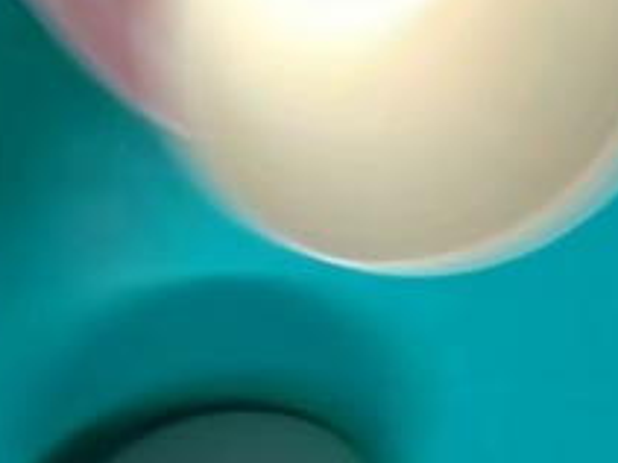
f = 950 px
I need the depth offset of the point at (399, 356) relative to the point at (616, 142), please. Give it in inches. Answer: 5.4 inches.
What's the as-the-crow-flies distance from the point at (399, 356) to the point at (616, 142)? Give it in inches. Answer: 5.8 inches or so.
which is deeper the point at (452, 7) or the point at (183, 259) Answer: The point at (183, 259) is deeper.
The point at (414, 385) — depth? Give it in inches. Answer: Around 11.4 inches.
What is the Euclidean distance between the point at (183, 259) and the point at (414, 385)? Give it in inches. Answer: roughly 3.3 inches
